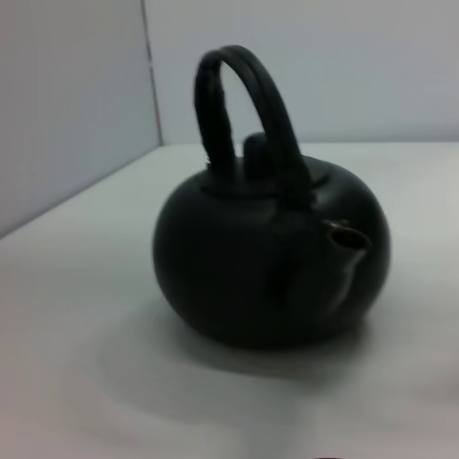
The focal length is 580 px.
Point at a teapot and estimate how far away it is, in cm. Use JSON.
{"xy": [270, 269], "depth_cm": 27.5}
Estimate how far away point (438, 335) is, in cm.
31.4
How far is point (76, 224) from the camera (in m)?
0.543
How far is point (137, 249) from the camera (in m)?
0.472
